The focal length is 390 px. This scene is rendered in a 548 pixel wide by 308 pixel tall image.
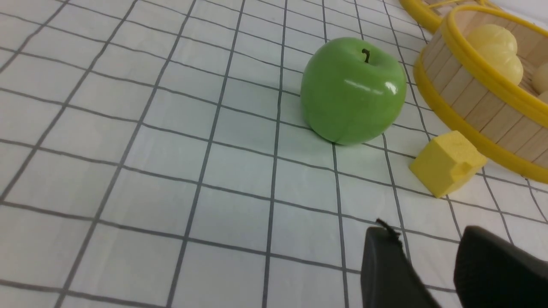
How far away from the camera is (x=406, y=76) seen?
1.397 ft

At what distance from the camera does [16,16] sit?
0.30 meters

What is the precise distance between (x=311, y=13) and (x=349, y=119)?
234mm

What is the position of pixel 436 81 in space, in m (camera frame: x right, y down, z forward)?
(0.161, -0.079, 0.391)

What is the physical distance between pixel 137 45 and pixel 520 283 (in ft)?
1.01

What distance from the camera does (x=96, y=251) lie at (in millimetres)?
195

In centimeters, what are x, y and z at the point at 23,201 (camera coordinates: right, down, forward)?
(-13.1, 2.2, 20.1)

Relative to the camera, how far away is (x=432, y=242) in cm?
26.9

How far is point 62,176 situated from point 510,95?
34.5cm

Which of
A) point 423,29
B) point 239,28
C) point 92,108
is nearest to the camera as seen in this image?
point 92,108

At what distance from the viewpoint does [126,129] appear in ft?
0.83

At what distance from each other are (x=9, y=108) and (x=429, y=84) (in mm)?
363

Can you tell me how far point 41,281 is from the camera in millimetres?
178

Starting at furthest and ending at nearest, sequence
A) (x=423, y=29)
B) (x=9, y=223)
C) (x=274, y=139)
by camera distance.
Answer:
(x=423, y=29) > (x=274, y=139) > (x=9, y=223)

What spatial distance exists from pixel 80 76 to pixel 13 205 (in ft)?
0.36

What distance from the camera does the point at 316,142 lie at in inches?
11.95

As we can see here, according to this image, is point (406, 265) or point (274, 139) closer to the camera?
point (406, 265)

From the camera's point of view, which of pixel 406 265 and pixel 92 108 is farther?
pixel 92 108

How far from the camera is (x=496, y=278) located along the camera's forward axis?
97 millimetres

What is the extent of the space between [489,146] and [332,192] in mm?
185

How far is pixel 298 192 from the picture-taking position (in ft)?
0.86

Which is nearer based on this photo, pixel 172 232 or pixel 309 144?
pixel 172 232

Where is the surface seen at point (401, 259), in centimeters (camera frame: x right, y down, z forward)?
(3.0, 2.4, 9.3)
